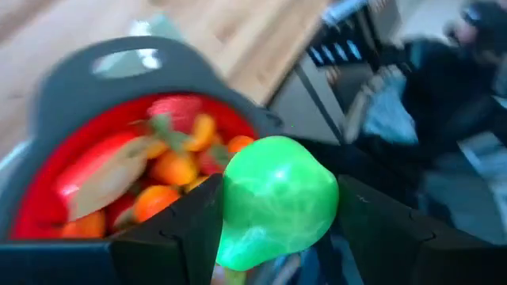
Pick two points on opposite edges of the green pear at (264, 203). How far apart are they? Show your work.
Physical size ≈ 4.3 cm
Opposite edges: (236, 154), (292, 252)
Size in the image = sqrt((292 - 236)^2 + (252 - 154)^2) = 113 px
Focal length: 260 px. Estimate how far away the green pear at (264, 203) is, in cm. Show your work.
Depth = focal length * physical size / size in the image = 260 * 4.3 / 113 = 9.9 cm
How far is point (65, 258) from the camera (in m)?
0.035
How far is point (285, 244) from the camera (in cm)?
9.5
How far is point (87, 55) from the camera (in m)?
0.128
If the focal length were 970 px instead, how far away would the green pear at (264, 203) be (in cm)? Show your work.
Depth = focal length * physical size / size in the image = 970 * 4.3 / 113 = 36.9 cm
